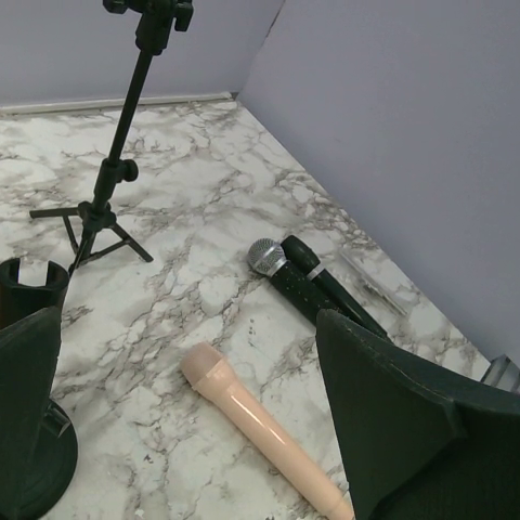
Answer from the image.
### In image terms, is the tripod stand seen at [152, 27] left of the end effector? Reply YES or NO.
YES

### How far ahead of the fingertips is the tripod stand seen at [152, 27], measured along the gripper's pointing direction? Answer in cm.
Around 23.8 cm

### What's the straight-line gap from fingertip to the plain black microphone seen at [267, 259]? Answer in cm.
Around 44.9 cm

